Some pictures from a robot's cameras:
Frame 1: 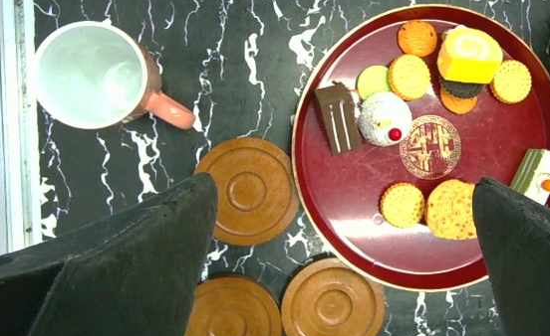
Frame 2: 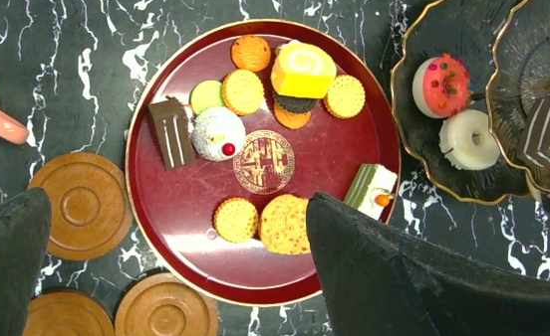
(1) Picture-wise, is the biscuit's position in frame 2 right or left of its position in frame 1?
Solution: left
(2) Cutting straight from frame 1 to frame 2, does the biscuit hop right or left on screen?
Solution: left
